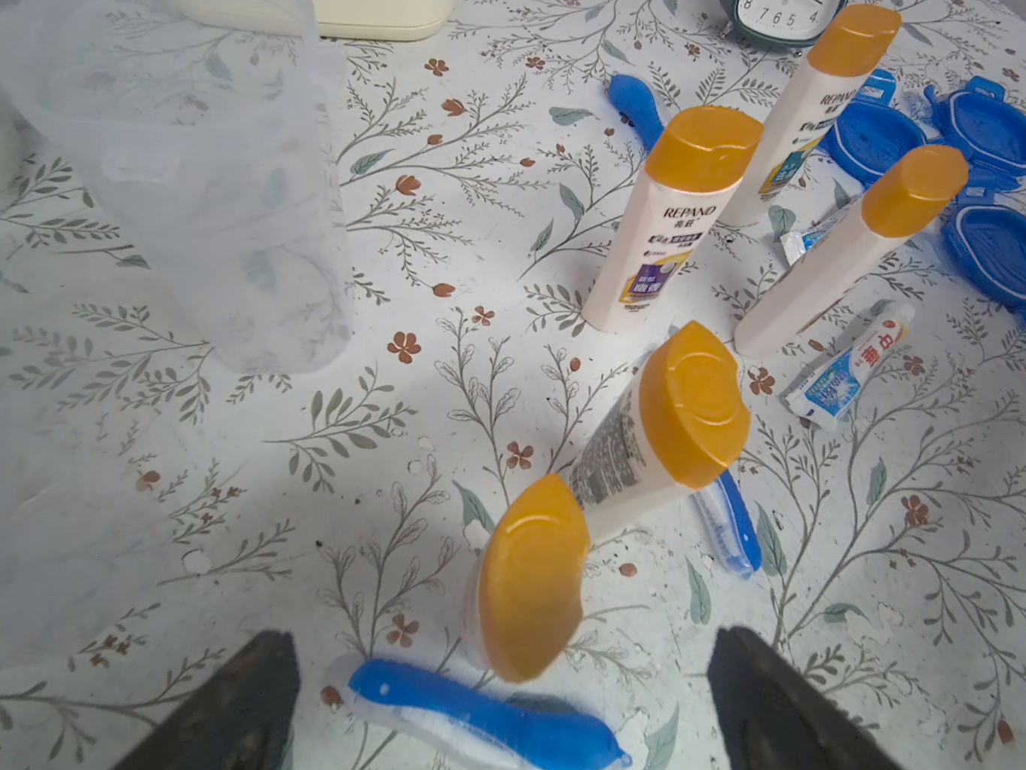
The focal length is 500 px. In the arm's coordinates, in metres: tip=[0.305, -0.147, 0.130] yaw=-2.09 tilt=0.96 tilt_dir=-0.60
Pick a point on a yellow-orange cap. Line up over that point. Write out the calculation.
Yellow-orange cap: pixel (691, 408)
Where the gripper would land: (483, 653)
Offset right in the image ≈ 0.047 m
Offset up in the image ≈ 0.053 m
Image right, in the arm's axes = (cos(yaw), sin(yaw)) = (cos(-2.09), sin(-2.09)) = (-0.496, -0.868)
Image up, in the arm's axes = (-sin(yaw), cos(yaw)) = (0.868, -0.496)
Move = offset right × image right + offset up × image up = 0.047 × (-0.496, -0.868) + 0.053 × (0.868, -0.496) = (0.023, -0.067) m
New position = tip + move = (0.305, -0.147) + (0.023, -0.067) = (0.328, -0.214) m
Length of the move = √(0.023² + (-0.067)²) = 0.071 m
Lined up before moving (within 0.02 m)? 0.071 ≥ 0.02, so no
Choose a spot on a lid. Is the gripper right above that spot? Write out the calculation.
Lid: pixel (546, 625)
Where the gripper would land: (483, 653)
Offset right in the image ≈ 0.010 m
Offset up in the image ≈ 0.006 m
Image right, in the arm's axes = (cos(yaw), sin(yaw)) = (cos(-2.09), sin(-2.09)) = (-0.496, -0.868)
Image up, in the arm's axes = (-sin(yaw), cos(yaw)) = (0.868, -0.496)
Move = offset right × image right + offset up × image up = 0.010 × (-0.496, -0.868) + 0.006 × (0.868, -0.496) = (0.000, -0.012) m
New position = tip + move = (0.305, -0.147) + (0.000, -0.012) = (0.305, -0.159) m
Length of the move = √(0.000² + (-0.012)²) = 0.012 m
Lined up (within 0.02 m)? 0.012 < 0.02, so yes
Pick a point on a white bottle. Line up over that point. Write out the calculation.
White bottle: pixel (701, 154)
Where the gripper would land: (483, 653)
Offset right in the image ≈ 0.066 m
Offset up in the image ≈ 0.146 m
Image right, in the arm's axes = (cos(yaw), sin(yaw)) = (cos(-2.09), sin(-2.09)) = (-0.496, -0.868)
Image up, in the arm's axes = (-sin(yaw), cos(yaw)) = (0.868, -0.496)
Move = offset right × image right + offset up × image up = 0.066 × (-0.496, -0.868) + 0.146 × (0.868, -0.496) = (0.094, -0.130) m
New position = tip + move = (0.305, -0.147) + (0.094, -0.130) = (0.399, -0.277) m
Length of the move = √(0.094² + (-0.130)²) = 0.160 m
Lined up before moving (within 0.02 m)? 0.160 ≥ 0.02, so no
